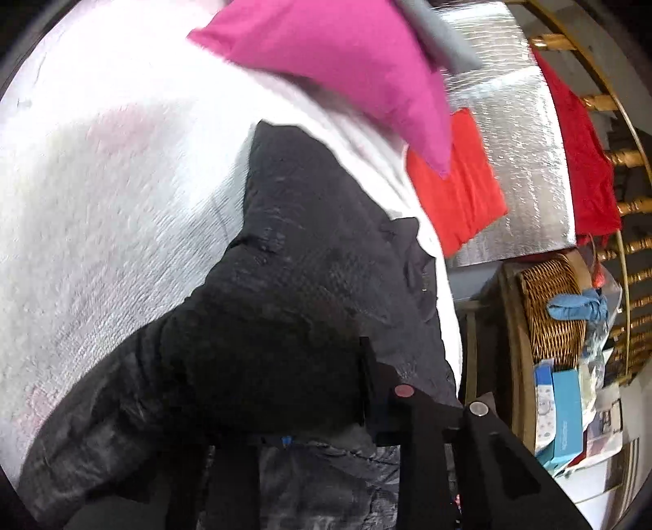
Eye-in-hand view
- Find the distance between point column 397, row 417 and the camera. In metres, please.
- Its depth is about 0.070 m.
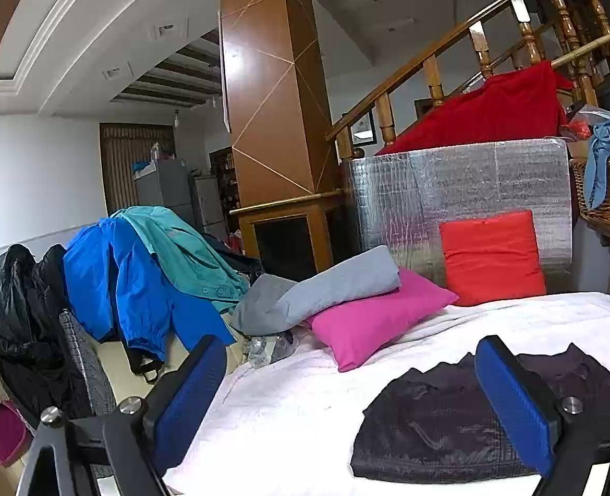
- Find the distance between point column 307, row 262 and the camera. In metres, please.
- Its depth is about 1.385 m.
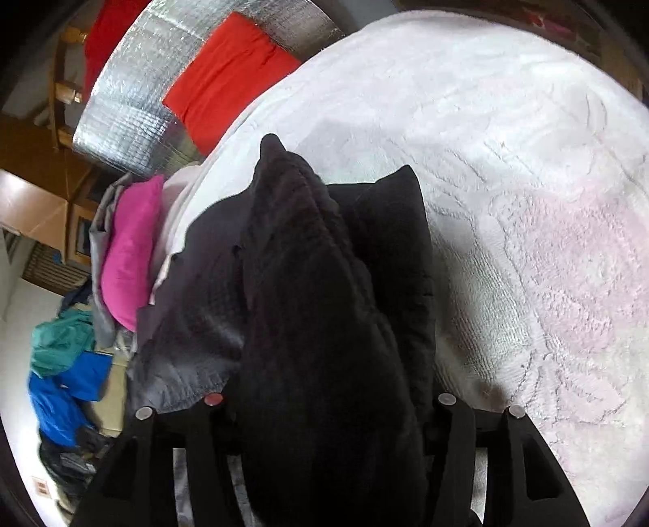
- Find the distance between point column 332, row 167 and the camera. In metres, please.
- Its depth is about 0.187 m.
